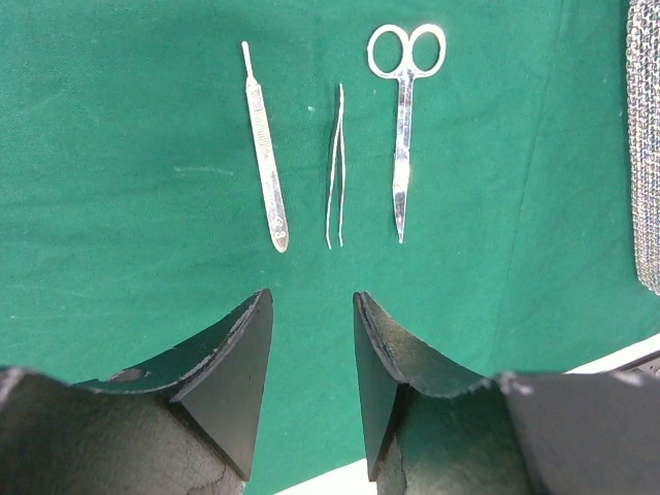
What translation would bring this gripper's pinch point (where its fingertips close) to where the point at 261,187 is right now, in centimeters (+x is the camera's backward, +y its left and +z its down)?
(-8.6, 3.3, -5.5)

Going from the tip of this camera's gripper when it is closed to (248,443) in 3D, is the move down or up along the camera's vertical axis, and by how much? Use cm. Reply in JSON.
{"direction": "down", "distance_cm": 3.3}

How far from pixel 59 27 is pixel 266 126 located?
9.9 cm

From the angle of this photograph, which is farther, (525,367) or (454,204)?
(525,367)

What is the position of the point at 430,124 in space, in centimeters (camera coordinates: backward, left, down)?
(-26.3, -6.7, -8.3)

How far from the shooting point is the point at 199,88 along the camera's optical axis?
0.661 ft

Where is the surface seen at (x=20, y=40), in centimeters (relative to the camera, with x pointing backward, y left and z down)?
(-16.8, 12.8, -8.8)

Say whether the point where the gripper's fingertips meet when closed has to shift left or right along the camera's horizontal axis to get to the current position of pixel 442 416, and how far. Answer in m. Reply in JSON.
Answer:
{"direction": "right", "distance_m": 0.018}

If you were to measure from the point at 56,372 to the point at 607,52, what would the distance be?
43.0 cm

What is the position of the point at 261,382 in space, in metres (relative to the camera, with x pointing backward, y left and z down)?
(-0.125, 0.020, 0.040)

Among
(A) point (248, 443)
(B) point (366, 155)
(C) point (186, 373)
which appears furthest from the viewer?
(B) point (366, 155)

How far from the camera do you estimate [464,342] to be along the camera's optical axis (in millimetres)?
374

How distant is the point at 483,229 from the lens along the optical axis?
321 millimetres

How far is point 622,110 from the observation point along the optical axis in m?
0.329

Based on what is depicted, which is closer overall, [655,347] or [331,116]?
[331,116]

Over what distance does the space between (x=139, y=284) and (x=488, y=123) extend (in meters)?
0.249

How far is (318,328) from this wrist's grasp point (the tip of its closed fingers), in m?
0.152

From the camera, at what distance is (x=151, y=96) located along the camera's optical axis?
0.639 ft

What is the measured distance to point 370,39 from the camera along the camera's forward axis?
22.4 centimetres

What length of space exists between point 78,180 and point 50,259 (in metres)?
0.045

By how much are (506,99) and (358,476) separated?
14.27 inches

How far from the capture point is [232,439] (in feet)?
0.293

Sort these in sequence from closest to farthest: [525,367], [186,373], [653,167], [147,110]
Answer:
[186,373] → [147,110] → [653,167] → [525,367]

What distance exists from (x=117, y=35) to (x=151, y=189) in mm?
72

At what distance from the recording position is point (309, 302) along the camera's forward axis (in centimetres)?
28.4

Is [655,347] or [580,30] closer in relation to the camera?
[580,30]

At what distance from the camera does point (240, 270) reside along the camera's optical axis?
25.2 centimetres
